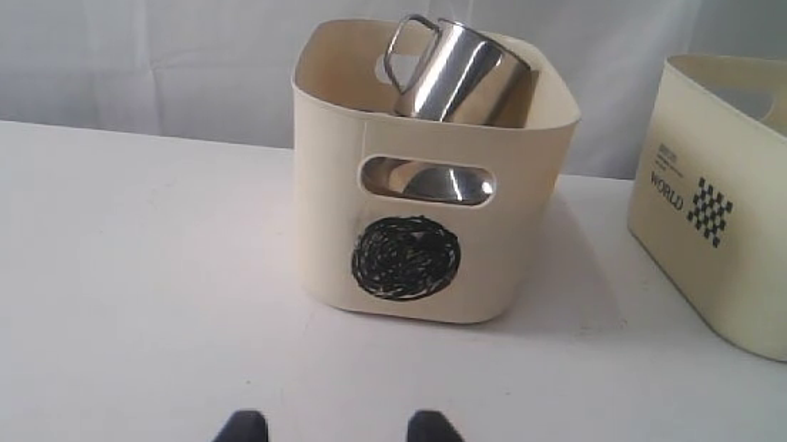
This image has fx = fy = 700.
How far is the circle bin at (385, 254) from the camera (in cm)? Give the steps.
True size: about 15.8 cm
Opposite edges: (293, 157), (552, 187)
Size in pixels = sqrt((552 - 293)^2 + (187 - 157)^2) = 261 px
Depth = focal length * true size / size in pixels = 700 * 15.8 / 261 = 42.4 cm
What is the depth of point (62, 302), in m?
0.458
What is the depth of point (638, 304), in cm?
52.2
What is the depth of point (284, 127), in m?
0.761
